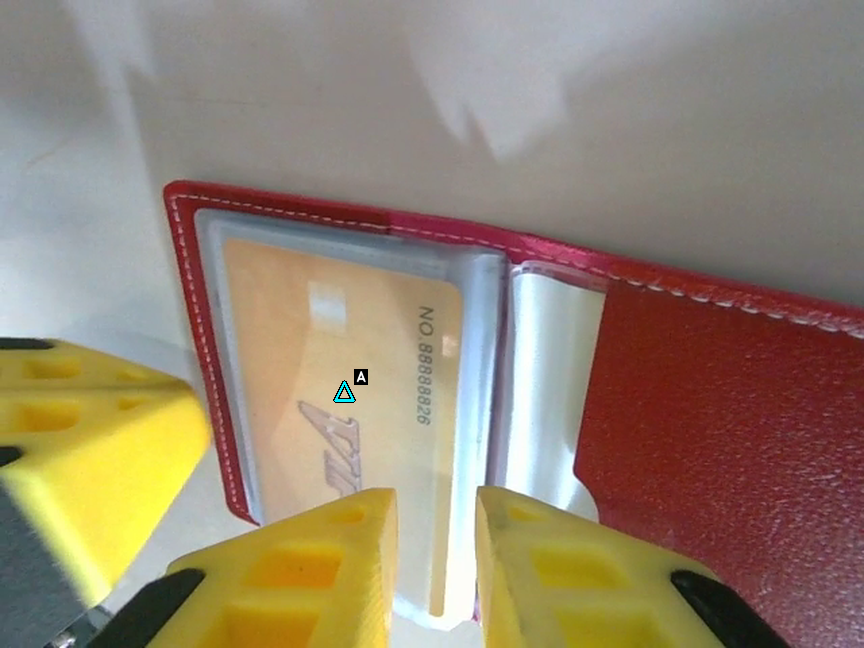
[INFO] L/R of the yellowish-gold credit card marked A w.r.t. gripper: left
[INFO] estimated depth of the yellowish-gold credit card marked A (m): 0.11
